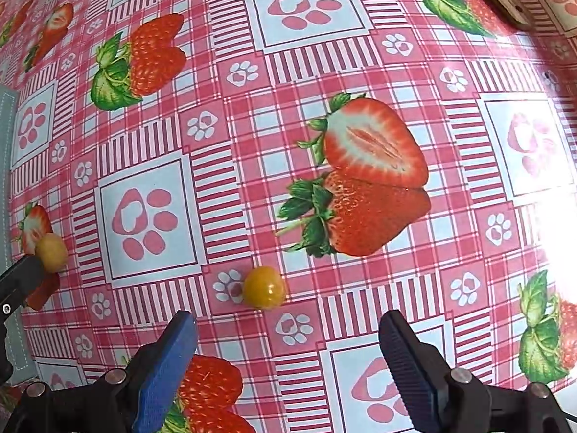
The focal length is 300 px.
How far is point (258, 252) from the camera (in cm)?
15.7
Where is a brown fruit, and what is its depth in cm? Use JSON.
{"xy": [50, 252], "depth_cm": 15.6}
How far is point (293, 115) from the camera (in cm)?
15.7
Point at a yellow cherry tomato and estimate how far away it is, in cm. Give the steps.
Position in the image: (264, 288)
Edges: (242, 288), (286, 288)
Size in pixels = 286 − 242 = 44 px
True size ≈ 2.1 cm
Distance = focal length × true size ÷ size in pixels = 300 × 2.1 ÷ 44 = 14.3 cm
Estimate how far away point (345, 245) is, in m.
0.15
